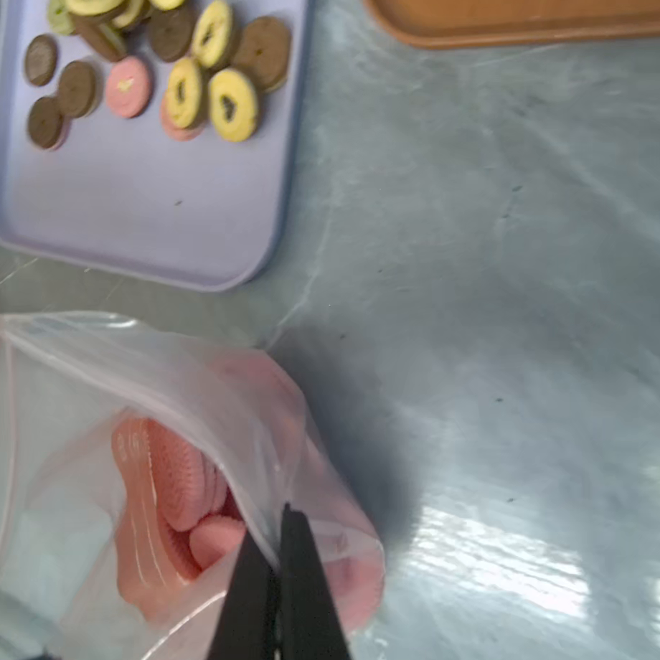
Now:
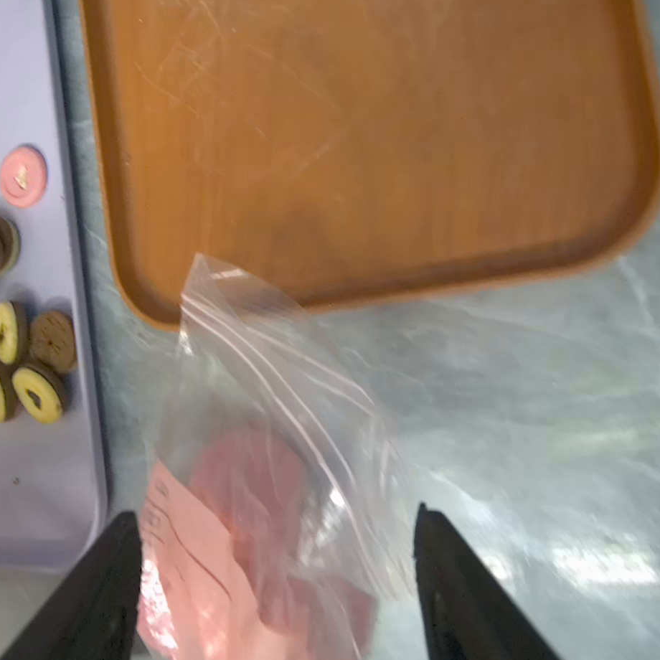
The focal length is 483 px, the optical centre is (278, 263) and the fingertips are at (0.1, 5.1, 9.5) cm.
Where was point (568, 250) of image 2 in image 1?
out of view
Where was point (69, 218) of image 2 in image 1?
out of view
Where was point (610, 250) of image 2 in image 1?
out of view
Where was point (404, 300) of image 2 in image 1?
out of view
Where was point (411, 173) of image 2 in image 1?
out of view
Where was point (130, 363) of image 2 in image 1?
[340, 95]
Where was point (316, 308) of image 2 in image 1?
[618, 41]
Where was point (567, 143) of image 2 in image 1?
out of view
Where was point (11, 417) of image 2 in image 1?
[194, 128]
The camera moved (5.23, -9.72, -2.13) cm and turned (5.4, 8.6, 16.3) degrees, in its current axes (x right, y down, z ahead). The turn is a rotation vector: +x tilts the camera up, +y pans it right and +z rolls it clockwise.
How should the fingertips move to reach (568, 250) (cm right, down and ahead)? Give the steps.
Same point in image 1: out of view, so can't triangulate
Estimated depth: about 17.4 cm
Right of the camera = (x - centre x) * depth / focal length = (568 - 278) * 17.4 / 483 = 10.4 cm
Down from the camera = (y - centre y) * depth / focal length = (250 - 263) * 17.4 / 483 = -0.5 cm
From the fingertips = (right, down, depth) - fingertips = (10.4, -0.5, 17.4) - (0.1, 5.1, 9.5) = (10.3, -5.6, 7.9) cm
If I closed now, would that point be between the fingertips? no
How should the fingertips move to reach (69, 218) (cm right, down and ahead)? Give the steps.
Same point in image 1: out of view, so can't triangulate
Estimated depth: about 24.6 cm
Right of the camera: about -10.7 cm
Down from the camera: about -2.1 cm
From the fingertips = (right, down, depth) - fingertips = (-10.7, -2.1, 24.6) - (0.1, 5.1, 9.5) = (-10.8, -7.2, 15.1) cm
If I closed now, would that point be between the fingertips? no
